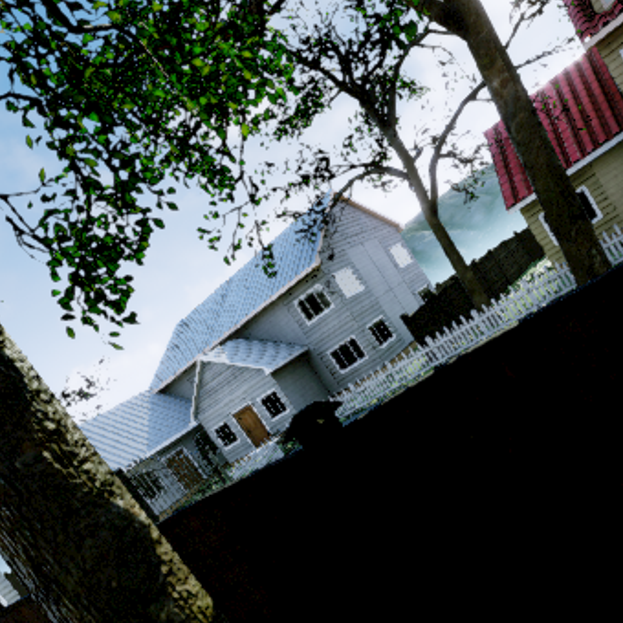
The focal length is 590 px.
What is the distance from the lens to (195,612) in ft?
7.76

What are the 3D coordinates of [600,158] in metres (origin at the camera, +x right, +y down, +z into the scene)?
(10.59, -5.44, 21.18)

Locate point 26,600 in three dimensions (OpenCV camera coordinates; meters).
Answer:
(-3.06, 3.18, 6.44)

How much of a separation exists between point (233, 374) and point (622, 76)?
20598 mm

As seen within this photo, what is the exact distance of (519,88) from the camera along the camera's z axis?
14584mm

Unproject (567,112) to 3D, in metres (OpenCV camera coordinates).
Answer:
(9.91, -7.43, 22.71)

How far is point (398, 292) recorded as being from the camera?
33.4 metres

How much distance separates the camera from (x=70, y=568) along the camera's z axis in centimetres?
224

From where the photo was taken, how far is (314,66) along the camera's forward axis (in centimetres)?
2351

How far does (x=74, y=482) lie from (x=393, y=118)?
2221cm

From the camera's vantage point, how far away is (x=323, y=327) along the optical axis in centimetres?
2993

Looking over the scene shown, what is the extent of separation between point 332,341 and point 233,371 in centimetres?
512

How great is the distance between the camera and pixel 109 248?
642 cm

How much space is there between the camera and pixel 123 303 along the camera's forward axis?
8.54m

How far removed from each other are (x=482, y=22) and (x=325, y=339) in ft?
58.7

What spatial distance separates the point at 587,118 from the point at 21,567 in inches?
942

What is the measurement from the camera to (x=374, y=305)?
30881 millimetres
